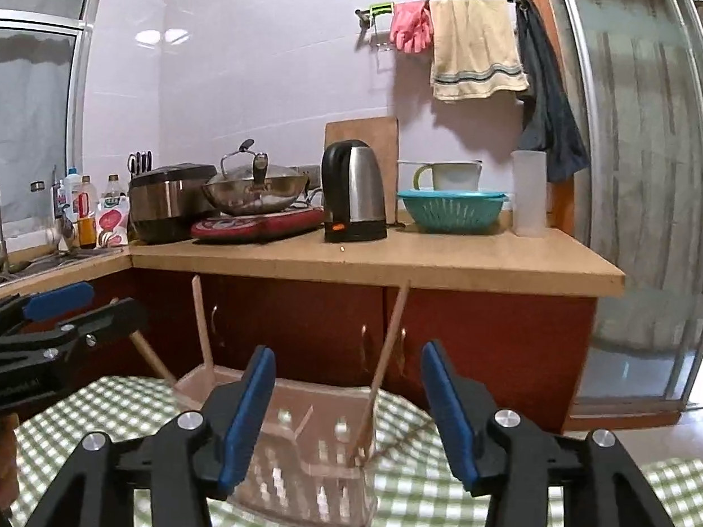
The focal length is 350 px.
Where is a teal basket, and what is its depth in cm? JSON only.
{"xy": [436, 210], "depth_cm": 80.4}
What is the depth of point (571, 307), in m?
0.471
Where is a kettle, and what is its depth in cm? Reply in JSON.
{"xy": [352, 177], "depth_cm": 72.8}
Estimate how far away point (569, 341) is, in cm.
48.3
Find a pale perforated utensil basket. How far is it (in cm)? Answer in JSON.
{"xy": [302, 482], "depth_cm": 24.3}
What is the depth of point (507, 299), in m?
0.509
